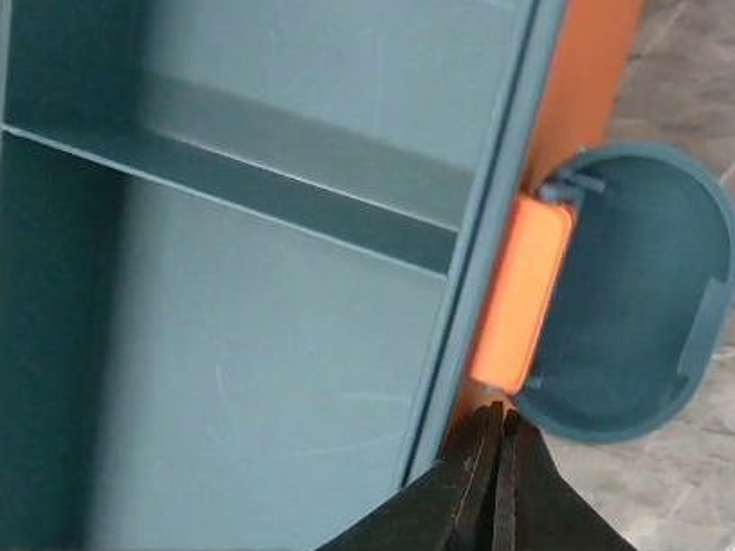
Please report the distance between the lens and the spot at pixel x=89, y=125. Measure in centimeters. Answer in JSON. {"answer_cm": 20.6}
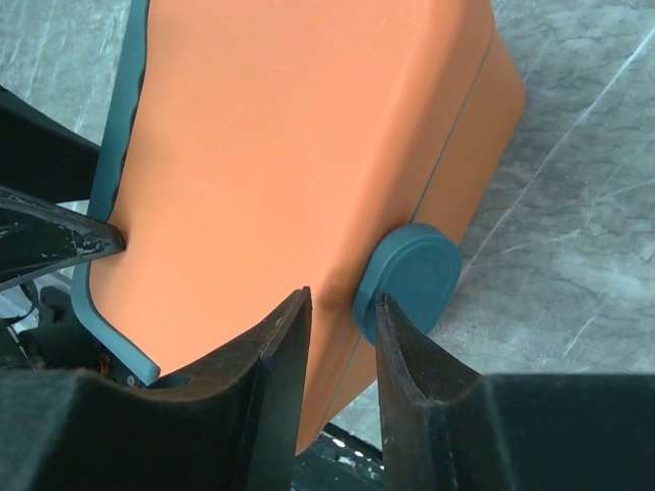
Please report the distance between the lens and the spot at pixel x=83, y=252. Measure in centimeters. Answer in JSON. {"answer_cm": 20.8}
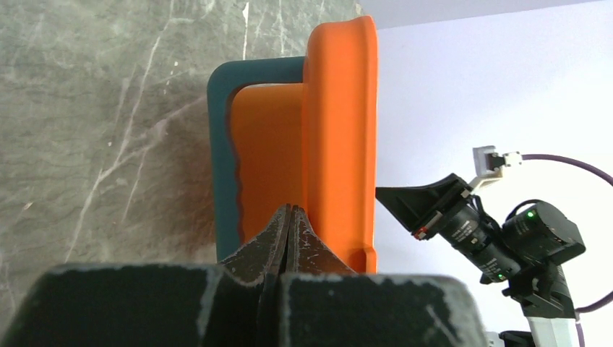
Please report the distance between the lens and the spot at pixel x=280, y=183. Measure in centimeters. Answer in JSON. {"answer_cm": 19.2}
